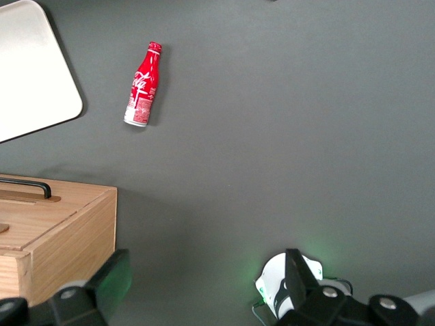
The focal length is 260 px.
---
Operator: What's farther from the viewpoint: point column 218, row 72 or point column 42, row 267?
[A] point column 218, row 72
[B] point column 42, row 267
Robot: [A]
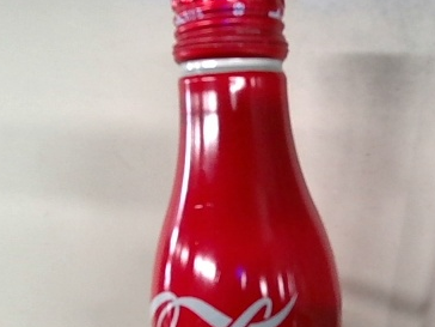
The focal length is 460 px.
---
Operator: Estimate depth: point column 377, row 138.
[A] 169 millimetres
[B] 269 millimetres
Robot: [A]
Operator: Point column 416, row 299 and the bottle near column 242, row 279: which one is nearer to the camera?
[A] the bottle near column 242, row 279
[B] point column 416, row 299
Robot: [A]
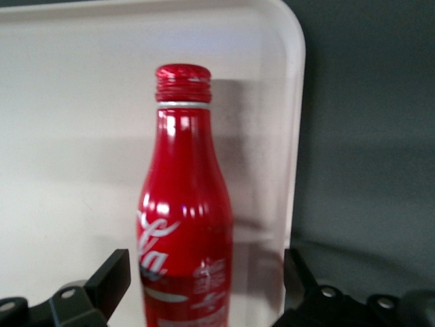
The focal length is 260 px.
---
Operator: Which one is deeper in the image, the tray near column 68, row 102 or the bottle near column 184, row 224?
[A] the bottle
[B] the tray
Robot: [B]
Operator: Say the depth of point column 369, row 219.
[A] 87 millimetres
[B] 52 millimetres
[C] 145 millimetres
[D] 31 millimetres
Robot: [C]
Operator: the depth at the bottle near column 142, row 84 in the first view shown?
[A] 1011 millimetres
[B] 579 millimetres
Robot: [B]
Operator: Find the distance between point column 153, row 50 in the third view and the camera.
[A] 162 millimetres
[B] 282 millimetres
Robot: [A]
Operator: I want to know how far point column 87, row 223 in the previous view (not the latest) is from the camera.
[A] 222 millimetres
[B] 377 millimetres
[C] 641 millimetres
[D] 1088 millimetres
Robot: [A]
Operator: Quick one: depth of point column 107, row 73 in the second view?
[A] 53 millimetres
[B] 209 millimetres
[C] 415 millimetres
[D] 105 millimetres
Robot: [B]
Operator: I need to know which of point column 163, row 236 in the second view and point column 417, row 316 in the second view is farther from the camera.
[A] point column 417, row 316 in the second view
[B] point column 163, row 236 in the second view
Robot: [A]
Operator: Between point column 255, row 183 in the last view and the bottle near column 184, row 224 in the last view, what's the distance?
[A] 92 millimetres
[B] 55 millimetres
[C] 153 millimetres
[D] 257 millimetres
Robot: [B]
